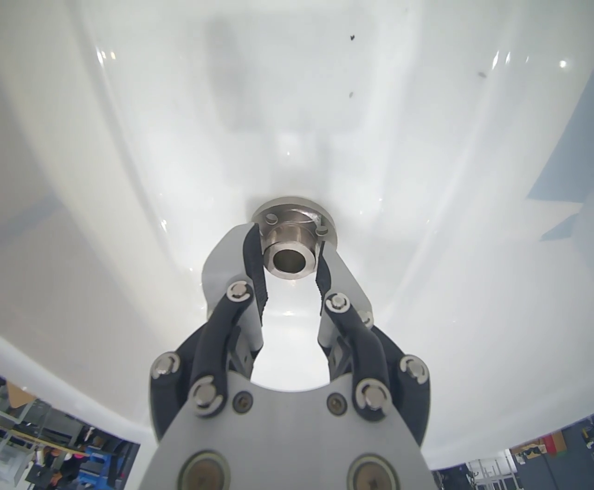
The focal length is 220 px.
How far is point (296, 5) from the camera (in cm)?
7.6
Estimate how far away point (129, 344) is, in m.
0.200
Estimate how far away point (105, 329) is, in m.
0.174
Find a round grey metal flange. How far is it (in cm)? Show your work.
Location: (293, 225)
Edge pixels: (285, 197), (308, 274)
Span in the image = sqrt((308 - 285)^2 + (274 - 197)^2) = 80 px
True span: about 4.6 cm
Depth = focal length * true span / span in the image = 220 * 4.6 / 80 = 12.6 cm
